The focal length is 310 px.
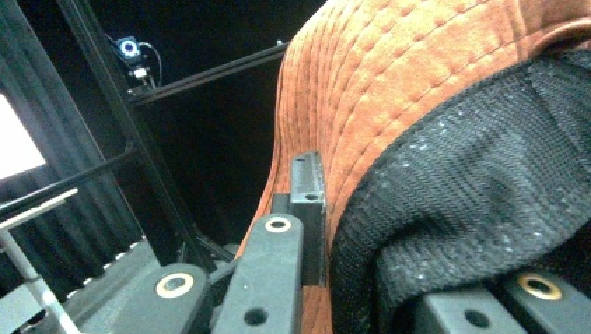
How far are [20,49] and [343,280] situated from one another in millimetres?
2714

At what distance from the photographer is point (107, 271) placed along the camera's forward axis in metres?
2.139

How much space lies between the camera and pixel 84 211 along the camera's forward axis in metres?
2.072

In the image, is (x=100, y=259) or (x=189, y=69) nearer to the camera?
(x=189, y=69)

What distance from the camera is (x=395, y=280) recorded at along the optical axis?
62 millimetres

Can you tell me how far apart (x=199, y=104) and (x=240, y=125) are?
20.5cm

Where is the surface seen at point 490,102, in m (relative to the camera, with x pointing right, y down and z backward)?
(0.042, -0.014, -0.064)

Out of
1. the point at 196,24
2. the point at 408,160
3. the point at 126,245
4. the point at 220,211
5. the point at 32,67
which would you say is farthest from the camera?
the point at 126,245

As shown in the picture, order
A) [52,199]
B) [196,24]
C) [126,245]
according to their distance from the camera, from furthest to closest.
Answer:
1. [126,245]
2. [196,24]
3. [52,199]

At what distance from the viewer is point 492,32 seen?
7.0 cm

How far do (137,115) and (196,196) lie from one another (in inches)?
18.96

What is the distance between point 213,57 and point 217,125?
0.941 feet

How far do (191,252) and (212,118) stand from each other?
2.178 ft

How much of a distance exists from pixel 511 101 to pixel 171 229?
1630 mm

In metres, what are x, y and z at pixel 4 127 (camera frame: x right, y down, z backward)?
(-1.224, -0.165, -1.274)

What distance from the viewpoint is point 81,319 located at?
1.669m

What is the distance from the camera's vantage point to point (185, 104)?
4.470ft

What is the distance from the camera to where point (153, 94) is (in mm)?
1317

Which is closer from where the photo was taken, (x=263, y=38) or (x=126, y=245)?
(x=263, y=38)

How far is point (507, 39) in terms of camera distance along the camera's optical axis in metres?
0.069

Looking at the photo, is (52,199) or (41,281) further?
(41,281)

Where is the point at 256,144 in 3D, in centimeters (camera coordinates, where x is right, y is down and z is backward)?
(-17.1, -9.9, -135.4)

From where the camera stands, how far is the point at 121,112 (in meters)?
1.296
